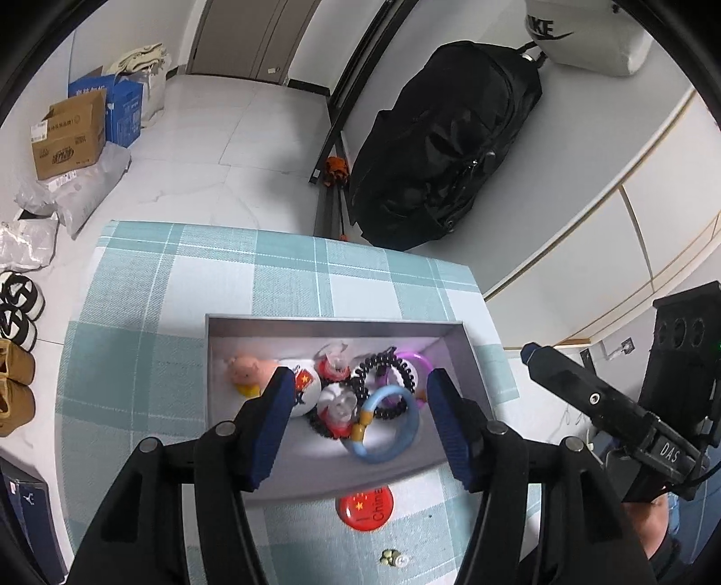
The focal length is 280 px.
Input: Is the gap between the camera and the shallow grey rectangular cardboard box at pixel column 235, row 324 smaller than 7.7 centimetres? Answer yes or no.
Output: no
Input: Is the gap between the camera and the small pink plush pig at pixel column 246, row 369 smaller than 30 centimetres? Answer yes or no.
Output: yes
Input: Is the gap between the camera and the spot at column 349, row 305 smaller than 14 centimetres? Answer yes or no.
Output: no
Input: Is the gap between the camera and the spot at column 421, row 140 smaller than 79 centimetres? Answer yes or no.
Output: yes
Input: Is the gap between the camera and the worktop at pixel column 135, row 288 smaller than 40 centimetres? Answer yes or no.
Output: yes
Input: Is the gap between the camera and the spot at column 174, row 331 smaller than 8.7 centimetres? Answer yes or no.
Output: no
